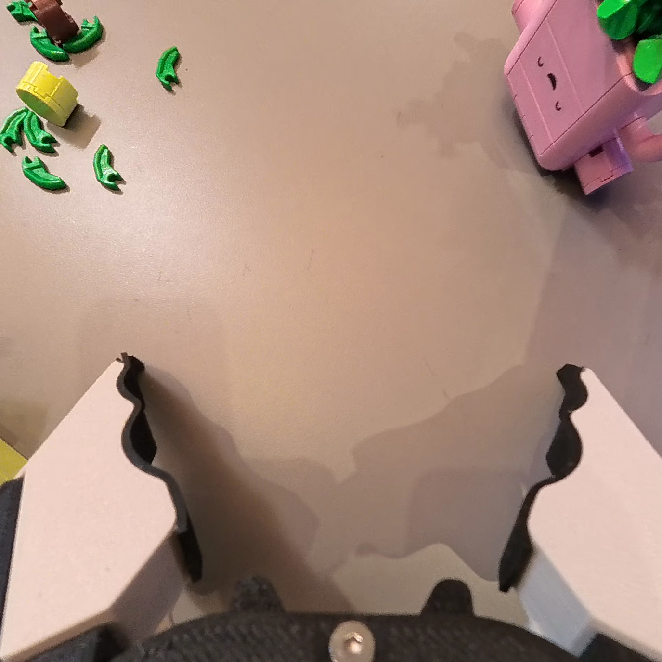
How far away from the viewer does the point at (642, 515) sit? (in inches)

2.5 inches

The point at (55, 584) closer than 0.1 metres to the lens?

yep

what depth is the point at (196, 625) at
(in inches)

1.9 inches

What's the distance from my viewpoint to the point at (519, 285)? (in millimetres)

147 millimetres

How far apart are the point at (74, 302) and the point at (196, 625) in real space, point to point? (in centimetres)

13.9 centimetres

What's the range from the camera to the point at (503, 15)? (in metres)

0.184 metres

